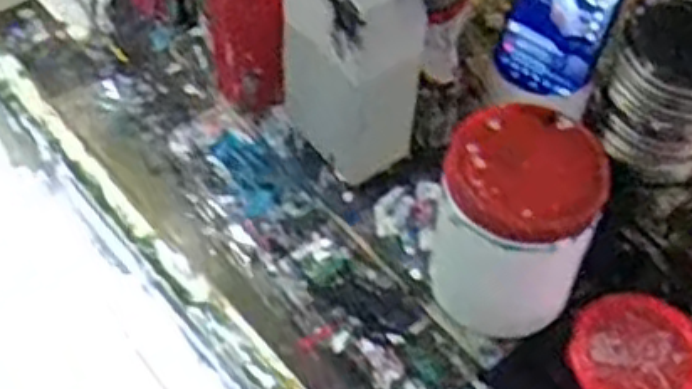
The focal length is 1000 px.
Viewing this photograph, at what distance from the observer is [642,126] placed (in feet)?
2.466

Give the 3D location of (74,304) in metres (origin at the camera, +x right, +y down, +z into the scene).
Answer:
(-0.205, 0.083, 0.758)

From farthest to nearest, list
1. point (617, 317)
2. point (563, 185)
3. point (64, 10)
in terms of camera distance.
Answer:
point (64, 10) > point (617, 317) > point (563, 185)

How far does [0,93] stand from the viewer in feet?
2.715

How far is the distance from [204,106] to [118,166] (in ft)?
0.326

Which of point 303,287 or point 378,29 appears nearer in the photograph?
point 378,29

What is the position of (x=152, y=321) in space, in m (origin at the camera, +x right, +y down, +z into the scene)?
(-0.141, 0.092, 0.731)

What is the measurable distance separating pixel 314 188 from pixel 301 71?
0.326 feet

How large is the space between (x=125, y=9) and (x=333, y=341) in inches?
15.35

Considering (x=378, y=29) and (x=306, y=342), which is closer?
(x=378, y=29)

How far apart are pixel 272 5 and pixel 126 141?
181mm

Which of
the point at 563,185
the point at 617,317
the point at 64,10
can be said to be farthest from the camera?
the point at 64,10

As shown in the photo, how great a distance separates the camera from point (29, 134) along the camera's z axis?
0.809 meters

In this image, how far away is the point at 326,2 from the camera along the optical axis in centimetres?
67.6

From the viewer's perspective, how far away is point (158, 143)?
842 mm

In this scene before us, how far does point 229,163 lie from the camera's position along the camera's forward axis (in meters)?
0.834

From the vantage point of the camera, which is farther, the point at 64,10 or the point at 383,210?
the point at 64,10

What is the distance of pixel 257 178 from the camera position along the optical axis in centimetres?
82.4

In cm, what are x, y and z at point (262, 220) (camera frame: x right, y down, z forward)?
(-6.6, 2.1, 79.7)

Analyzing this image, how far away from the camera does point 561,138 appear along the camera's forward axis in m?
0.648

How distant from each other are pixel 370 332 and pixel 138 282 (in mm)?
176

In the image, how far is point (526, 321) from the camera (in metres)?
0.733

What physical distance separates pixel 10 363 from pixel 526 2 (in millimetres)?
469
